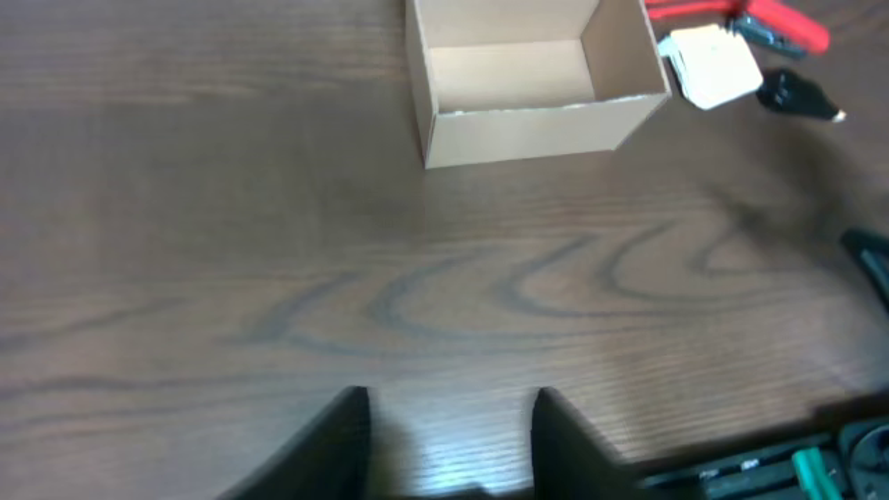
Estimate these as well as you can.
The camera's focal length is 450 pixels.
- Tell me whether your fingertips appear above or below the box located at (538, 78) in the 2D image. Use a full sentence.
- The fingertips appear below the box located at (538, 78) in the 2D image.
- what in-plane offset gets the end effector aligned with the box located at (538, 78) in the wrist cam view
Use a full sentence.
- Lining the jaws up with the box located at (538, 78) requires a translation of 3.6 inches to the right and 1.1 inches up.
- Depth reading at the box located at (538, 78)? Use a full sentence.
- In camera coordinates, the box located at (538, 78) has a depth of 17.9 inches.
